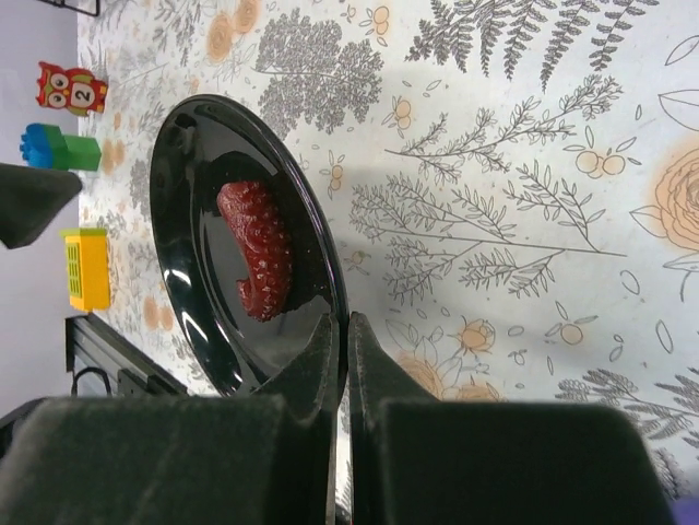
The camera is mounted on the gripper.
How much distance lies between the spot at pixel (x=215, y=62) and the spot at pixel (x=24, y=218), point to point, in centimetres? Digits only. 19.6
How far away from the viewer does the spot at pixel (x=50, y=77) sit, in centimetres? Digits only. 49.2
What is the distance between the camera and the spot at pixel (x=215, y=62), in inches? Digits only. 14.6
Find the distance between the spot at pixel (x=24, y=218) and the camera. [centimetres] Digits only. 29.4
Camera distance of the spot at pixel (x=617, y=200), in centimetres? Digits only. 17.9
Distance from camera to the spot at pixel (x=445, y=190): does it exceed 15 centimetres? Yes
